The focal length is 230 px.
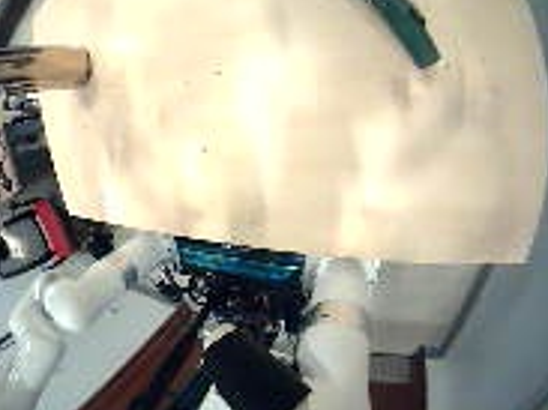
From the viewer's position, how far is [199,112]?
13.34 inches

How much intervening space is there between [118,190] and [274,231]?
1.295 ft

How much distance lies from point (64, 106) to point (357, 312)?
0.815 meters

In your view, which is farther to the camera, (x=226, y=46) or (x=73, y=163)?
(x=73, y=163)

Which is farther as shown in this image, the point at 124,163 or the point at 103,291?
the point at 124,163

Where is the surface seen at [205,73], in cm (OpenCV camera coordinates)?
(-9.9, -20.8, 31.0)

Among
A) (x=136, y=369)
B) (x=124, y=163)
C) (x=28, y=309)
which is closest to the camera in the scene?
(x=28, y=309)

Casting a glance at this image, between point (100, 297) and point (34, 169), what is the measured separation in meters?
2.294

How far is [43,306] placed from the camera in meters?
0.270

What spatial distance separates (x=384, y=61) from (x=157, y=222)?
51.4cm

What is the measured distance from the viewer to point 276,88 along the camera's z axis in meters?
0.297

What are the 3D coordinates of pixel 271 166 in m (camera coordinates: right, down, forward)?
(-0.003, -0.059, 0.346)

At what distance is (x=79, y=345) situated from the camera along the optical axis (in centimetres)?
107.5

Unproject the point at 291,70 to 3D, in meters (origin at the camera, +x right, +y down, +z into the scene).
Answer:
(0.032, -0.181, 0.283)

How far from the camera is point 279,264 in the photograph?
1.543ft

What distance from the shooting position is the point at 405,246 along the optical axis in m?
0.336

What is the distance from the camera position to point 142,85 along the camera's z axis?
1.125 ft

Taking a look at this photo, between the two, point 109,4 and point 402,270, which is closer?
point 109,4

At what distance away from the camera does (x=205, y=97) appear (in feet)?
1.072

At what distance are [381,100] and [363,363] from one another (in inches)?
12.39

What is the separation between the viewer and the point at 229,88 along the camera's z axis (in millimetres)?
312

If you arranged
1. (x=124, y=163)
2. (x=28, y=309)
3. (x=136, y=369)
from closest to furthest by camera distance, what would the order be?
(x=28, y=309)
(x=124, y=163)
(x=136, y=369)

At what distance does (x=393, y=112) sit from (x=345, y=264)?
0.809 feet
